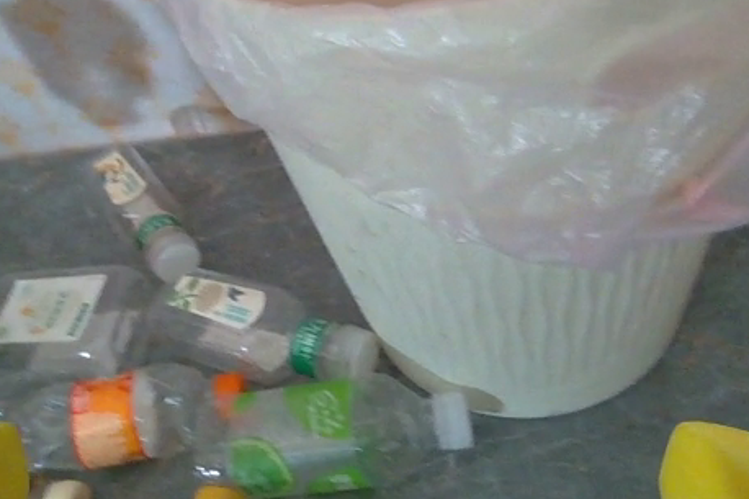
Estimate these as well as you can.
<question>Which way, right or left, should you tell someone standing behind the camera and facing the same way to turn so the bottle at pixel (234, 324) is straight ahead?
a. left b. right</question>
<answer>a. left</answer>
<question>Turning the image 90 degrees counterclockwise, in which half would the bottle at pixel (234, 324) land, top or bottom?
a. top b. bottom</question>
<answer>b. bottom</answer>
